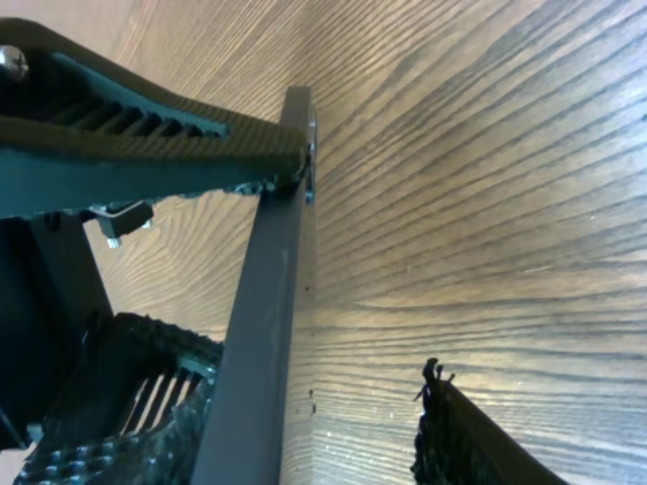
Q1. More than 90 millimeters between the camera and the spot at pixel column 483, row 445?
A1. no

Q2. The spot at pixel column 30, row 63 is it farther from camera than the spot at pixel column 337, row 127?
A2. no

Q3. How far is the spot at pixel column 628, row 65 from the spot at pixel column 550, row 309? (Unit: mm)
A3. 97

